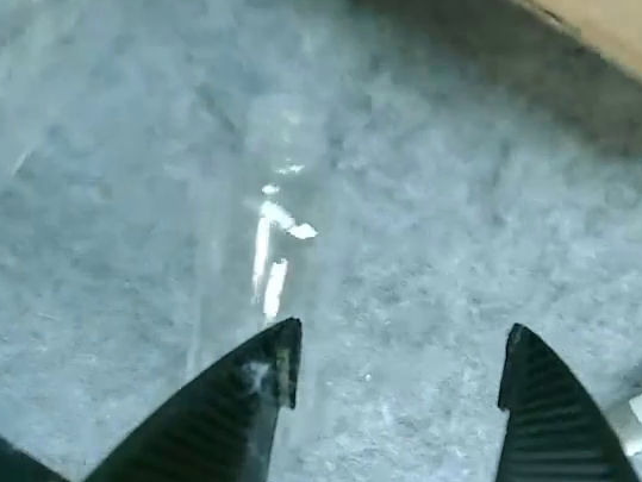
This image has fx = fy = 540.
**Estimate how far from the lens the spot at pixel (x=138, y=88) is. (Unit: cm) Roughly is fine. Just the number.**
16

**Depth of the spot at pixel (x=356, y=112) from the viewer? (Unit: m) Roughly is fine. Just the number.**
0.15

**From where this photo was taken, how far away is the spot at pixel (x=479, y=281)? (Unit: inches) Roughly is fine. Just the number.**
7

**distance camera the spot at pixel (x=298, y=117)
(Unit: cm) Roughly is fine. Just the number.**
16

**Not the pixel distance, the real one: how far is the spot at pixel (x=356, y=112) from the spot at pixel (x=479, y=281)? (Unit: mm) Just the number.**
69

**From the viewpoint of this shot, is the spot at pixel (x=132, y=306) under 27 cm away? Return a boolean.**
True

